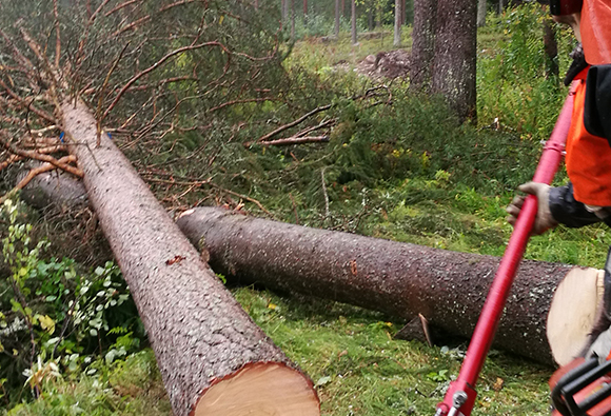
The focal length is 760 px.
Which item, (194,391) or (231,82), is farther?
(231,82)

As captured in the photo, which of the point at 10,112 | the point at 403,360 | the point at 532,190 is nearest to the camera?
the point at 532,190

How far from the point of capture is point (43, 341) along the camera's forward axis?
14.4 ft

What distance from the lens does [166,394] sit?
3636 mm

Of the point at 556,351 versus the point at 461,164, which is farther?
the point at 461,164

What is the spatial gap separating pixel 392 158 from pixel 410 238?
1.97 meters

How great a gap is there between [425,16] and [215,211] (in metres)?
5.93

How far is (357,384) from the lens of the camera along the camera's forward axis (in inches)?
154

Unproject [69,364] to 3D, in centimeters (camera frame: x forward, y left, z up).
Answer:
(404, 125, -83)

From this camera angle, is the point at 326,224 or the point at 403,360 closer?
the point at 403,360

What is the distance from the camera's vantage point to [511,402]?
3.80 meters

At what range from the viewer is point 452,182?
7.86 m

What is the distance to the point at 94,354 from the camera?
4.64 m

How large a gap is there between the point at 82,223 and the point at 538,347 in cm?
368

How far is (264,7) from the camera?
959 centimetres

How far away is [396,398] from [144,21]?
5.92 metres

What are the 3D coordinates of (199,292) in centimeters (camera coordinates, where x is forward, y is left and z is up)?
(382, 53, -42)

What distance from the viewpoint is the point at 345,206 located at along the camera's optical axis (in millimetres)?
6761

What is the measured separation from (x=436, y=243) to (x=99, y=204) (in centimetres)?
258

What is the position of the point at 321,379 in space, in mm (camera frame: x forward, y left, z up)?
(3966, -86, -903)

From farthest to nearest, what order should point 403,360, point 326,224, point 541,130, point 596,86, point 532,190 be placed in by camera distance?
point 541,130 > point 326,224 > point 403,360 > point 532,190 > point 596,86

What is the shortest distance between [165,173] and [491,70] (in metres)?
7.57

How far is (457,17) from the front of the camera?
936 cm
